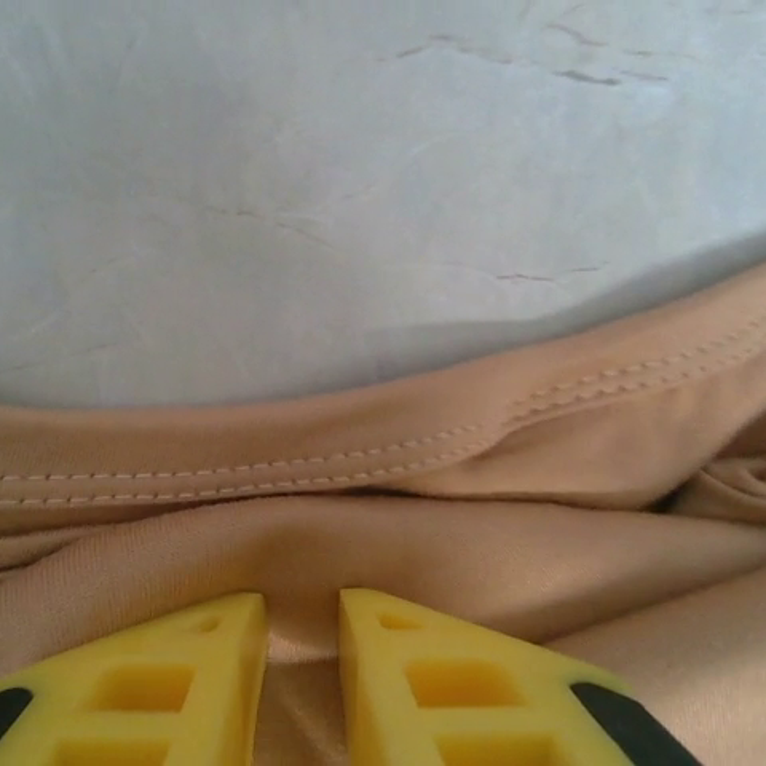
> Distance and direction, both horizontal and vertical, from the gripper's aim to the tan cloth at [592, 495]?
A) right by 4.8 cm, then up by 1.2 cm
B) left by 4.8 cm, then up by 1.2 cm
A
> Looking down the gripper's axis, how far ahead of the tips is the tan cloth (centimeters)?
1.5 cm
